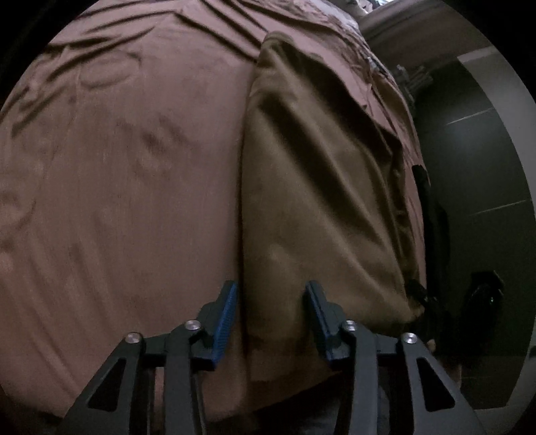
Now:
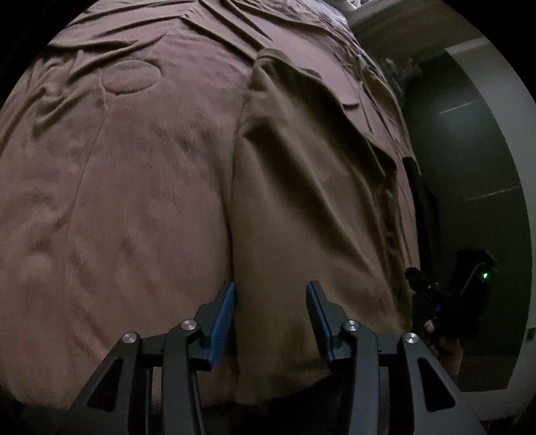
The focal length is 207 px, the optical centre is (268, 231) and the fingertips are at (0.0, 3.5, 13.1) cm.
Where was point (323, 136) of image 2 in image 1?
[332, 116]
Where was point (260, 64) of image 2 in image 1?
[267, 46]
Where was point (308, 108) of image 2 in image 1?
[316, 89]
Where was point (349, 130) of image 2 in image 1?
[357, 114]
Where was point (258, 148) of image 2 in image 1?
[270, 119]
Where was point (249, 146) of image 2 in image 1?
[261, 117]
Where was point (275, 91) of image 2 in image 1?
[283, 69]
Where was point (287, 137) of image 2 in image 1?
[297, 111]
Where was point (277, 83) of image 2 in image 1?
[285, 63]
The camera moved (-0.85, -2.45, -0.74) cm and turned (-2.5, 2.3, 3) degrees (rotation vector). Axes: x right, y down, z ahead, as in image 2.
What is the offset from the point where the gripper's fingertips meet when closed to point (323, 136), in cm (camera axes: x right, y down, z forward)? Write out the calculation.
Match in image 1: (332, 116)
Lens distortion: too large to triangulate
Depth ≈ 19.9 cm
Right of the camera ≈ 5.9 cm
Down from the camera ≈ -10.2 cm
From the fingertips = (right, down, depth) - fingertips = (5.9, -10.2, 19.9) - (0.0, 3.5, 13.1) = (5.9, -13.7, 6.8) cm
Is that point where the fingertips would close? no
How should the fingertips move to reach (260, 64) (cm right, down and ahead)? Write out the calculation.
Match in image 1: (267, 46)
Lens distortion: too large to triangulate
Depth ≈ 16.3 cm
Right of the camera ≈ -0.8 cm
Down from the camera ≈ -17.4 cm
From the fingertips = (right, down, depth) - fingertips = (-0.8, -17.4, 16.3) - (0.0, 3.5, 13.1) = (-0.8, -20.9, 3.2) cm
Is that point where the fingertips would close? no
